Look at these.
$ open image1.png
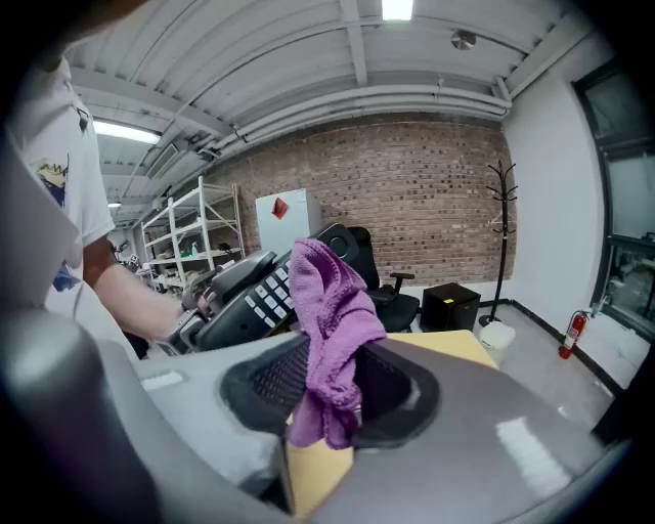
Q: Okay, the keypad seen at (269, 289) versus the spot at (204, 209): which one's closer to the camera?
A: the keypad seen at (269, 289)
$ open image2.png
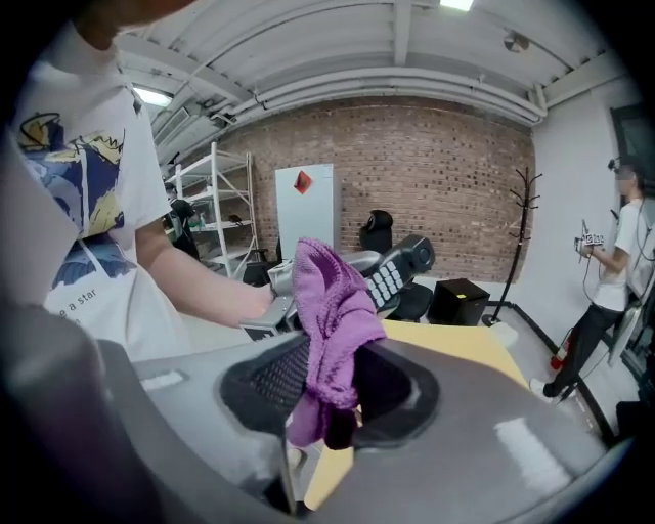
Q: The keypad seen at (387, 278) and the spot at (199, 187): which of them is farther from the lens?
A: the spot at (199, 187)
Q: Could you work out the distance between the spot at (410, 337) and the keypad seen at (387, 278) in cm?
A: approx. 48.9 cm
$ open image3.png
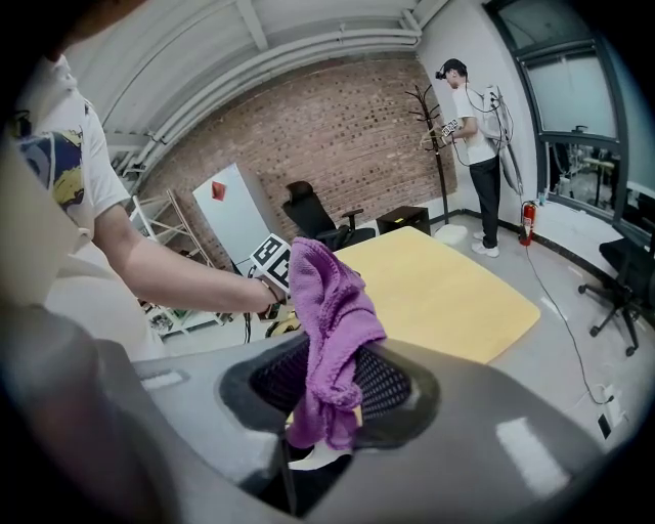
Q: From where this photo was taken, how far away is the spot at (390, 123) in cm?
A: approx. 147.1 cm
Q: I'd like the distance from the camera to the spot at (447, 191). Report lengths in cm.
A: approx. 191.7 cm
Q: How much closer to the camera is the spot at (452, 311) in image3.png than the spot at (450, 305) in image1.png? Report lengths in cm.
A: 80.5 cm
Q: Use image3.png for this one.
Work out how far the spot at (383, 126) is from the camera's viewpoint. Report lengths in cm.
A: approx. 149.2 cm
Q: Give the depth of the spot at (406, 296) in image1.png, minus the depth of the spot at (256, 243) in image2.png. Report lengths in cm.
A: -76.8 cm
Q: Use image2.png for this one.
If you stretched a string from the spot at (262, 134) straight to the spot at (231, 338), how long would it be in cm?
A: approx. 265.5 cm
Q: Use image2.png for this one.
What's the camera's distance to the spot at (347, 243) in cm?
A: approx. 194.1 cm
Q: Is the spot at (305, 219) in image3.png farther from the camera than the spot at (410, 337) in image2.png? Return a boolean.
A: true
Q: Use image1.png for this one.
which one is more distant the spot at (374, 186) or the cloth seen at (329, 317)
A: the spot at (374, 186)
